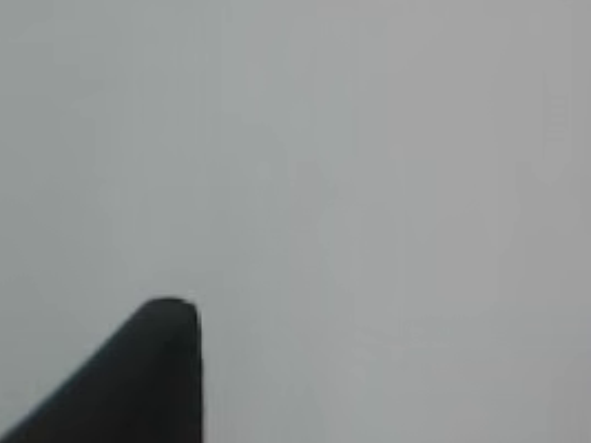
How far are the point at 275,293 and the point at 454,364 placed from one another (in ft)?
0.213

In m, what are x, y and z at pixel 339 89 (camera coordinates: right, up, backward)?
(0.017, 0.051, -0.417)

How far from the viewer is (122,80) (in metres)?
0.416

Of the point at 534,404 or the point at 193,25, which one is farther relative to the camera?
the point at 193,25

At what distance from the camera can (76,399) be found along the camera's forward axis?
102 mm

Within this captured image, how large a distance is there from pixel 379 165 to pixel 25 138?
129 millimetres

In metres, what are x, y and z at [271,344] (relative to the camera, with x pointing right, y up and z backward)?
(-0.008, -0.040, -0.369)

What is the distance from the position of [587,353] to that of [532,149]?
3.17 inches

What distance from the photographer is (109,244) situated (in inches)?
15.14

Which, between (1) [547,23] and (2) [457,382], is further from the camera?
(1) [547,23]

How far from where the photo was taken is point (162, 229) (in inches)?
15.26

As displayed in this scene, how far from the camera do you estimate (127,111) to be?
16.13 inches

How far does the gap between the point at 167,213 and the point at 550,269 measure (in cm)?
13.7

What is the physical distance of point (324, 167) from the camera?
40.1 centimetres

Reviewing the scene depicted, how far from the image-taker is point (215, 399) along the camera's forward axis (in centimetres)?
36.0

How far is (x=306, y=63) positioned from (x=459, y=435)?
0.503 feet

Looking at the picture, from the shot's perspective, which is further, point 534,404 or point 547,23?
point 547,23

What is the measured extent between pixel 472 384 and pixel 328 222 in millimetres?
75

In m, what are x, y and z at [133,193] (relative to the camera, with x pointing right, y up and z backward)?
(-0.057, 0.010, -0.394)

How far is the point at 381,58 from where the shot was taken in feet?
1.393

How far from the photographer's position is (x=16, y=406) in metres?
0.359
